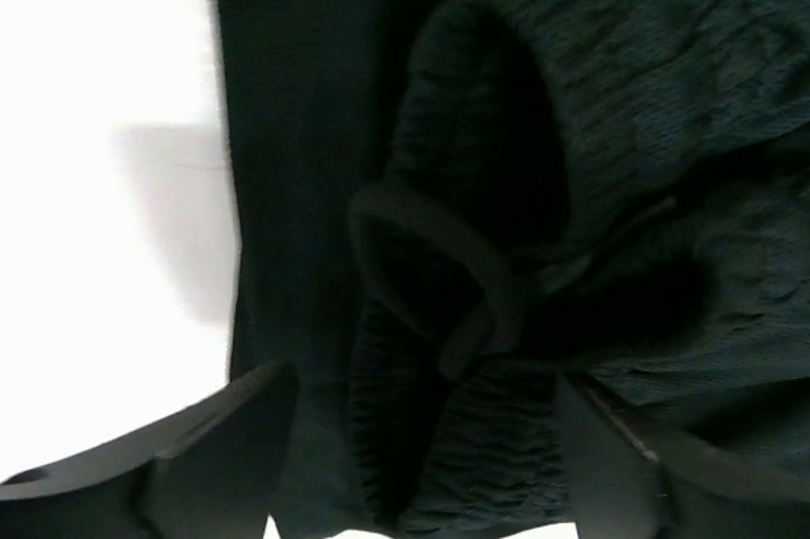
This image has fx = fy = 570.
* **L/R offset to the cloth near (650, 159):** right: 4.4 cm
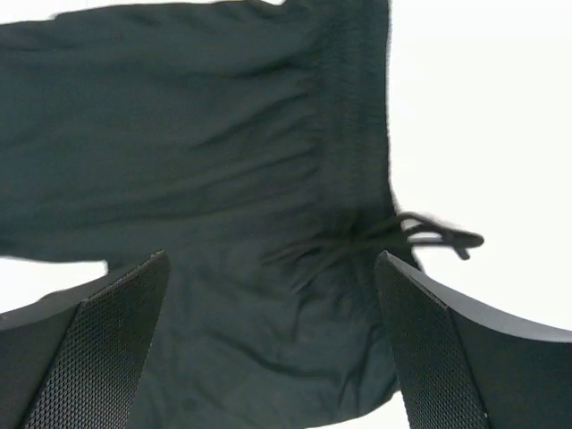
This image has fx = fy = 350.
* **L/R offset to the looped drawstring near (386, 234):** right: 8.5 cm
